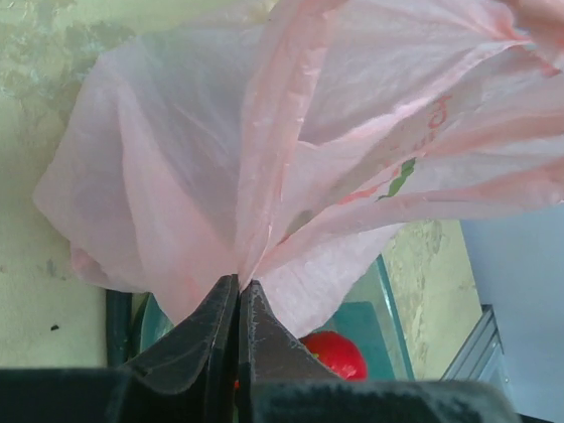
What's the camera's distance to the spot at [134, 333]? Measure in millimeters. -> Maybe 299mm.
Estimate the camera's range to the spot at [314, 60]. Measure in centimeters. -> It's 14.1cm away.
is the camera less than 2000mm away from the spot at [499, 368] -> Yes.
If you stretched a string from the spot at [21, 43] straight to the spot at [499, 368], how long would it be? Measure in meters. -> roughly 0.847m
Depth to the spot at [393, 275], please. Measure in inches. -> About 22.7in from the camera.
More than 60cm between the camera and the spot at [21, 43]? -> No.
